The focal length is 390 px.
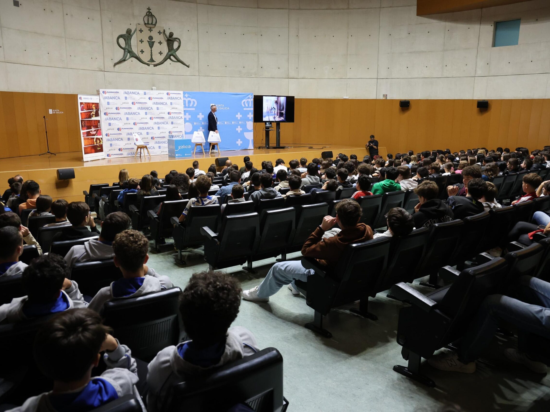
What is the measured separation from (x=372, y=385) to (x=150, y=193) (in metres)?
4.37

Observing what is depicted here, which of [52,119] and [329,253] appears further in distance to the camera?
[52,119]

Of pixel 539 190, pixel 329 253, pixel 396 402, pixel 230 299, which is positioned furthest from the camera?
pixel 539 190

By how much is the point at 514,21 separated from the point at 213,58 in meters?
10.4

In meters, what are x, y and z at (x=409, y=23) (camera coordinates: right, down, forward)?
(5.03, -6.81, 14.51)

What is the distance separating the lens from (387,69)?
49.2 feet

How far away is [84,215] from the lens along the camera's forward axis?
3.40m

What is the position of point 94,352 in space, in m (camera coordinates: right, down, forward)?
(-0.59, 0.48, 1.30)

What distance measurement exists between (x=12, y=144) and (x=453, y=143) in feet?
47.6

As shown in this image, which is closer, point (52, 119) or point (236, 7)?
point (52, 119)

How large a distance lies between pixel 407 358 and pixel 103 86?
1289cm

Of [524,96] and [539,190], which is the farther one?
[524,96]

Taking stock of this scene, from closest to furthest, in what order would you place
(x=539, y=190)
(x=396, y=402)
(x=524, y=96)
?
1. (x=396, y=402)
2. (x=539, y=190)
3. (x=524, y=96)

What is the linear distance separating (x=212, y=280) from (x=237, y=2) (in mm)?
15226

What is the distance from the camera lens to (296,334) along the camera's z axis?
10.2 ft

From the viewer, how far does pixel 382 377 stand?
2577mm

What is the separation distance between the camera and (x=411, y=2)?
14349mm

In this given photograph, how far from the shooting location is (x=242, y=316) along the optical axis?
133 inches

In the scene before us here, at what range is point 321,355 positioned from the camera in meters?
2.82

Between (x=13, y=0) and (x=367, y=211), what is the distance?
11615 millimetres

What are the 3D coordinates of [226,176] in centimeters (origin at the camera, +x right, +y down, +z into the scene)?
(-89, -54, 722)

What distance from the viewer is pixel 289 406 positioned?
7.54ft

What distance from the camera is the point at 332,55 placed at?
15362 millimetres
